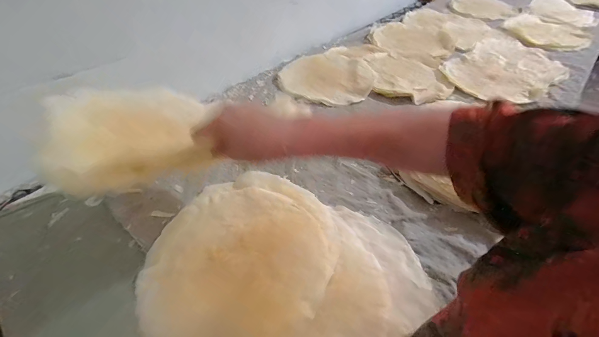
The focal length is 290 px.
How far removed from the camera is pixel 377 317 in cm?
52.3

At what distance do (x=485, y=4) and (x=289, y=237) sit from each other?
68.31 inches

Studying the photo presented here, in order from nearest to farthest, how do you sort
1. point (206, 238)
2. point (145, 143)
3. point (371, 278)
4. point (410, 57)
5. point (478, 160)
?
point (478, 160) < point (145, 143) < point (371, 278) < point (206, 238) < point (410, 57)

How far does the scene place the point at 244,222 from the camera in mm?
674

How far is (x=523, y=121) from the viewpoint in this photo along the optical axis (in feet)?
0.938

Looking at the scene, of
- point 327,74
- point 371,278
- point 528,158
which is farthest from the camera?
point 327,74

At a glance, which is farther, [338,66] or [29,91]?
[338,66]

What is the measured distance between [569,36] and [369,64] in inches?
37.67

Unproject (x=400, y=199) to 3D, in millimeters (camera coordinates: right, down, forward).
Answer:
(263, 80, 746)

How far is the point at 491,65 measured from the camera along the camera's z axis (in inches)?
47.32

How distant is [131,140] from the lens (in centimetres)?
42.5

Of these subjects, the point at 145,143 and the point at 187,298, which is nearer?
the point at 145,143

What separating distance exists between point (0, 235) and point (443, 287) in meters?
0.976

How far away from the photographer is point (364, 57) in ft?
4.181

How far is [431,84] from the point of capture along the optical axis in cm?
112.8

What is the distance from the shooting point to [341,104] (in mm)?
1055

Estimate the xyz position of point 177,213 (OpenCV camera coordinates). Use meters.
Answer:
(-0.301, 0.111, 0.712)

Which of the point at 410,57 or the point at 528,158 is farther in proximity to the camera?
the point at 410,57

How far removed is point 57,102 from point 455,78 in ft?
4.075

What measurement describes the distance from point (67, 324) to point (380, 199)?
736 mm

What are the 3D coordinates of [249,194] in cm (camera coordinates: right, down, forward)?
(-12.7, 6.7, 73.7)

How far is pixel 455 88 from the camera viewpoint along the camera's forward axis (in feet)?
3.547

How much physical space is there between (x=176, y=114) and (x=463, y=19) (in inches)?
62.65
